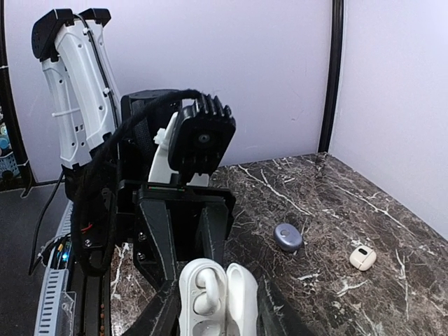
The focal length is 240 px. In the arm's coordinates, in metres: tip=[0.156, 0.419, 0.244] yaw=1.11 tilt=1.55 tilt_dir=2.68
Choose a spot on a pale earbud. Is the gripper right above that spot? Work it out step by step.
Pale earbud: pixel (211, 292)
Going straight down, the gripper lands at: (216, 328)
Gap right in the picture ~ -0.004 m
Gap up in the picture ~ 0.012 m
Picture right, in the arm's axes = (cos(yaw), sin(yaw)) = (cos(1.11), sin(1.11)) = (0.445, 0.896)
Picture up, in the arm's axes = (-sin(yaw), cos(yaw)) = (-0.896, 0.445)
Move = gap right * picture right + gap up * picture up = -0.004 * (0.445, 0.896) + 0.012 * (-0.896, 0.445) = (-0.013, 0.002) m
Goal = tip + move = (0.156, 0.419) + (-0.013, 0.002) = (0.143, 0.421) m
Length of the move = sqrt((-0.013)**2 + 0.002**2) = 0.013 m
Lined up (within 0.02 m)? 0.013 < 0.02, so yes
